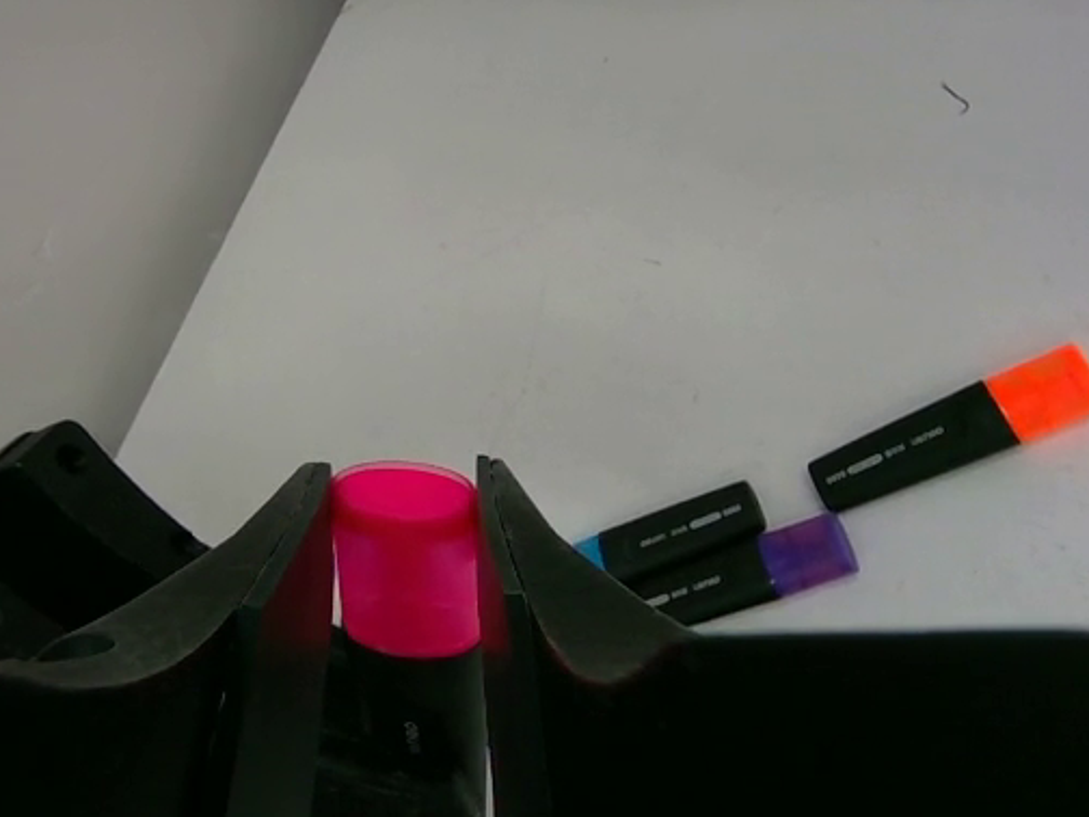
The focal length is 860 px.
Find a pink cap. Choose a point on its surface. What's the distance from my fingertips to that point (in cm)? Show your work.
Where the fingertips would meet: pixel (408, 479), depth ≈ 14.9 cm
Pink cap: pixel (407, 534), depth ≈ 14.4 cm
Ahead = object depth − fingertip depth = 14.4 − 14.9 = -0.5 cm
Right of the fingertips ≈ 0.0 cm
Down from the fingertips ≈ 0.9 cm
Distance = √(ahead² + right² + down²) = √((-0.5)² + 0.0² + 0.9²) = 1.0 cm
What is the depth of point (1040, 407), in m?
0.307
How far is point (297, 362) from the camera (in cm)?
60.6
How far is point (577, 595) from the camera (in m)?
0.087
